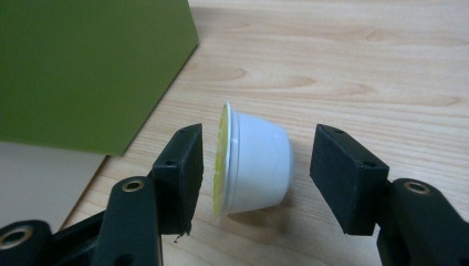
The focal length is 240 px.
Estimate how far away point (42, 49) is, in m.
0.098
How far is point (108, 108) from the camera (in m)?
0.134
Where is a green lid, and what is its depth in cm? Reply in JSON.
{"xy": [87, 67], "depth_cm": 11.7}
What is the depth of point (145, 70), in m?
0.154
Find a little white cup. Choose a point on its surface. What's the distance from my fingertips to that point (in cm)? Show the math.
Where the fingertips would meet: at (253, 146), depth ≈ 11.2 cm
Little white cup: at (254, 166), depth ≈ 9.2 cm
Forward = object depth - fingertip depth = 9.2 - 11.2 = -2.0 cm
Right of the fingertips ≈ -0.1 cm
Down from the fingertips ≈ 0.6 cm
Straight-line distance = sqrt(forward^2 + right^2 + down^2) = sqrt((-2.0)^2 + (-0.1)^2 + 0.6^2) = 2.1 cm
